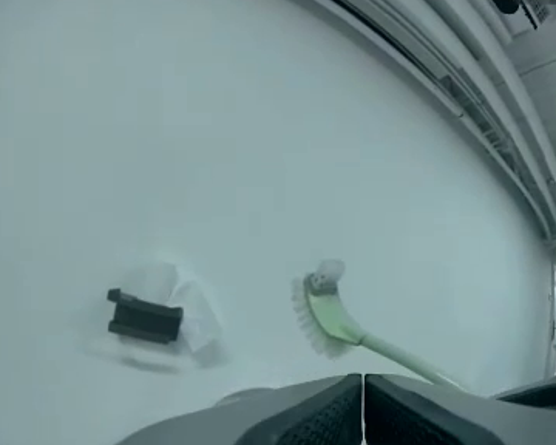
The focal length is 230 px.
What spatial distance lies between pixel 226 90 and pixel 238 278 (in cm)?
68.1

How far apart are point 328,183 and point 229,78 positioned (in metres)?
0.564

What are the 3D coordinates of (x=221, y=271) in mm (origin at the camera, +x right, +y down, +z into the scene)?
(-185, 152, 770)

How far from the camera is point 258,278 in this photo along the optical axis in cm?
79.8

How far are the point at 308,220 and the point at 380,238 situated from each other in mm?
364

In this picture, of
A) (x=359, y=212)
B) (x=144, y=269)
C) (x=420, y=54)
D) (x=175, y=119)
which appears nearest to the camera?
(x=144, y=269)

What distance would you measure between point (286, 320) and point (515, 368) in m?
2.602

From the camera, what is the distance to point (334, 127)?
0.987m

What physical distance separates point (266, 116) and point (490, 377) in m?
2.387

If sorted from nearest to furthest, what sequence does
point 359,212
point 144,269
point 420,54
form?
point 144,269
point 359,212
point 420,54

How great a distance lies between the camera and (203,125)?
0.829 m

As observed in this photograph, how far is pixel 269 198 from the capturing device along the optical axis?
0.856m

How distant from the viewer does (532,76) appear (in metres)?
0.923

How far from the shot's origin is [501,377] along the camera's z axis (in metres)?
1.131

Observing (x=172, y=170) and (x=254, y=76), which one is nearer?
(x=172, y=170)

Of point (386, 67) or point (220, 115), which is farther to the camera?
point (386, 67)

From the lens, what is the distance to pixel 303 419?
0.200 ft

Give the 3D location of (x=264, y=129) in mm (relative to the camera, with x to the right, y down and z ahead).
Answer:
(-60, -349, 894)

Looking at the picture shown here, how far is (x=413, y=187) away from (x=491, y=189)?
1.146 metres

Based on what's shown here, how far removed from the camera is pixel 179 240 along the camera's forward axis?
0.750 meters

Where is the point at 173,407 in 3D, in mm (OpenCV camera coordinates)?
(-382, 561, 636)

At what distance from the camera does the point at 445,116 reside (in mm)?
1334

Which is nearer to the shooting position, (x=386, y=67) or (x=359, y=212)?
(x=359, y=212)
